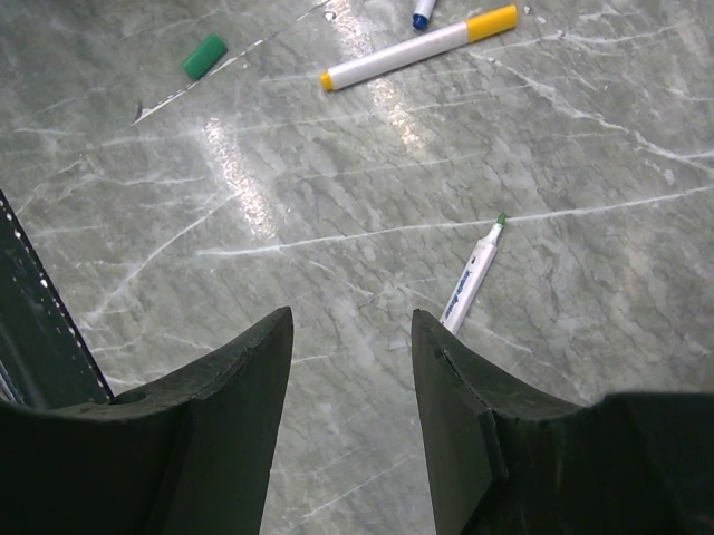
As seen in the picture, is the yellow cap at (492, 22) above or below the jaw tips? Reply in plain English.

In the picture, the yellow cap at (492, 22) is above the jaw tips.

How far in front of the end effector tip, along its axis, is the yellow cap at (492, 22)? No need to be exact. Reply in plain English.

Along where the gripper points, the separation between its tips and the yellow cap at (492, 22) is 8 inches.

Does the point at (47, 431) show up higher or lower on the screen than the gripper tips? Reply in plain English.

The point at (47, 431) is lower in the photo.

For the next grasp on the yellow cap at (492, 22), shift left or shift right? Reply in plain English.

With respect to the fingers, the yellow cap at (492, 22) is located on the right.

